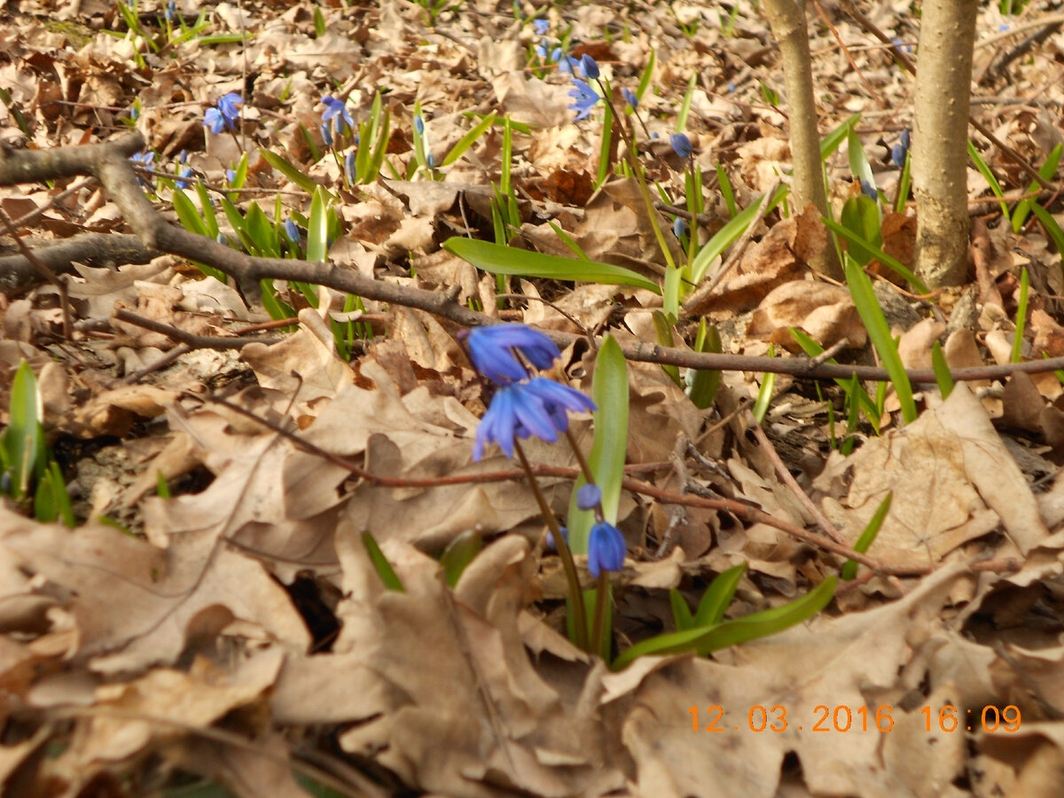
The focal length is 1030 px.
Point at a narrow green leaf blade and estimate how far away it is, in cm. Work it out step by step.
Position in the image: (542, 264)
Edges: (443, 246), (659, 287)
Size in pixels = √((659 - 443)² + (287 - 246)²) = 220 px
Real size ≈ 9.5 cm
Depth = focal length · real size / size in pixels = 1030 · 9.5 / 220 = 44.5 cm
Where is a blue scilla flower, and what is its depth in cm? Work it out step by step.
Position in the image: (527, 414)
Edges: (477, 434), (580, 393)
Size in pixels = √((580 - 477)² + (434 - 393)²) = 111 px
Real size ≈ 2.6 cm
Depth = focal length · real size / size in pixels = 1030 · 2.6 / 111 = 24.1 cm
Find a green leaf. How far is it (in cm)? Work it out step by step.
Position in the image: (605, 442)
Edges: (585, 552), (611, 335)
Size in pixels = √((611 - 585)² + (552 - 335)²) = 219 px
Real size ≈ 6.6 cm
Depth = focal length · real size / size in pixels = 1030 · 6.6 / 219 = 31.0 cm
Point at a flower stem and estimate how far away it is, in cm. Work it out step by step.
Position in the image: (560, 552)
Edges: (516, 440), (589, 650)
Size in pixels = √((589 - 516)² + (650 - 440)²) = 222 px
Real size ≈ 5.9 cm
Depth = focal length · real size / size in pixels = 1030 · 5.9 / 222 = 27.4 cm
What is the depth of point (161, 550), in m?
0.277
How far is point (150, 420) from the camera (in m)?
0.357
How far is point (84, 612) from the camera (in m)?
0.254
